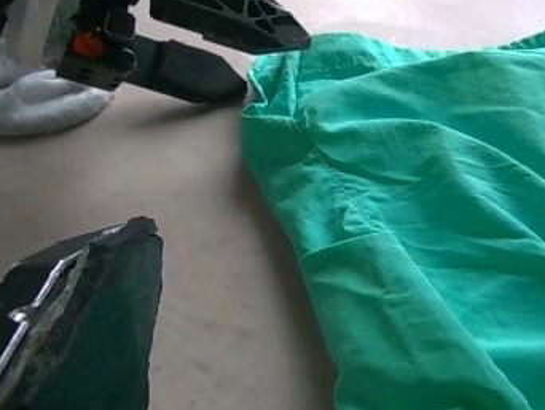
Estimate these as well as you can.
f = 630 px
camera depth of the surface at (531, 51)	32 cm
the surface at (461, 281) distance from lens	23 cm
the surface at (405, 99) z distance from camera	30 cm
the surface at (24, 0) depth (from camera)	24 cm
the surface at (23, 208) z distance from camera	30 cm
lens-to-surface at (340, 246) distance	23 cm
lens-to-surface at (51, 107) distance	34 cm
